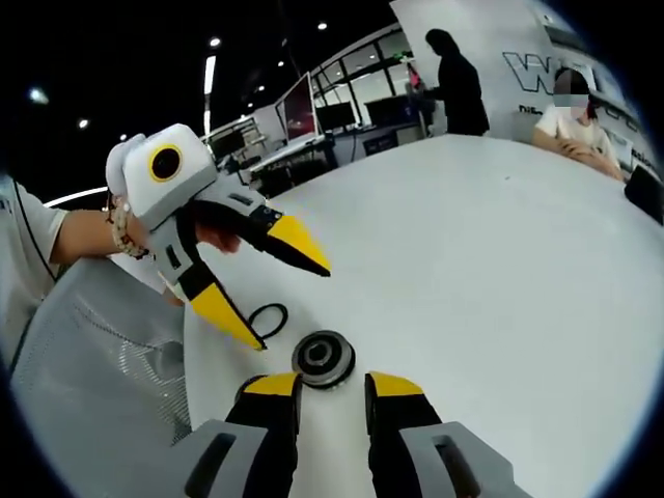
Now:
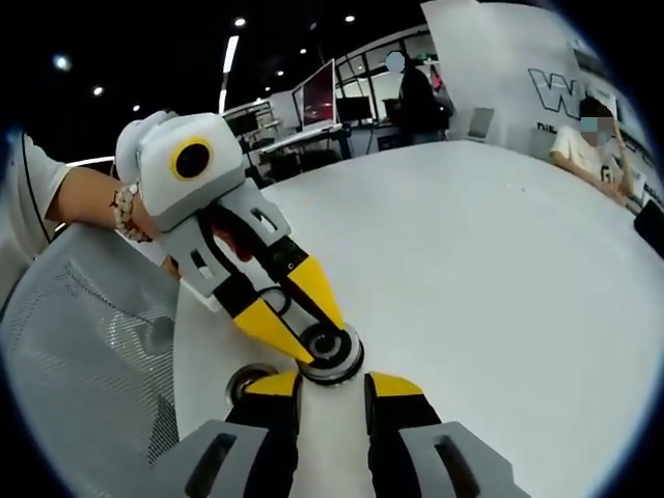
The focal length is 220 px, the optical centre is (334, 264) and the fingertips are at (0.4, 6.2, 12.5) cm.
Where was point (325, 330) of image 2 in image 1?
[318, 338]
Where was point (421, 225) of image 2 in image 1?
[407, 227]
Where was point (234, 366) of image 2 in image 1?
[241, 379]
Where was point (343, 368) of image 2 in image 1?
[336, 372]
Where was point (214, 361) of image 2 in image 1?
[222, 377]
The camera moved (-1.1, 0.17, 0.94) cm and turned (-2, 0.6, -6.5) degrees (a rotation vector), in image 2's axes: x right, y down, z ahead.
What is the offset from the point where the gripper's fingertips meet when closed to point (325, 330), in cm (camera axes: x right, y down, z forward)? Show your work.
Match in image 1: (318, 338)
Lens distortion: small
With the camera's turn undone = (318, 338) rotated by (2, -0.6, 6.5) degrees = (308, 327)
Shift in x = 308 − 325 = -17 px
Pixels from centre = 308 − 334 = -26 px
Depth = (focal length × move right − pixels from centre × move ahead) / shift = (220 × (-1.1) − (-26) × 0.94) / (-17) = (-242 − (-24.44)) / (-17) = -217.56 / (-17) = 12.8 cm
Right of the camera ≈ -0.6 cm
Down from the camera ≈ 4.0 cm
Offset = (right, down, depth) − fingertips = (-0.6, 4.0, 12.8) − (0.4, 6.2, 12.5) = (-1.0, -2.2, 0.3) cm
Between the fingers? no
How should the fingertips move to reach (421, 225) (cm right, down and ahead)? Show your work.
Match in image 1: (407, 227)
Lens distortion: too large to triangulate
Depth ≈ 23.5 cm
Right of the camera ≈ 10.0 cm
Down from the camera ≈ -4.4 cm
Offset = (right, down, depth) − fingertips = (10.0, -4.4, 23.5) − (0.4, 6.2, 12.5) = (9.6, -10.6, 11.0) cm
Between the fingers? no
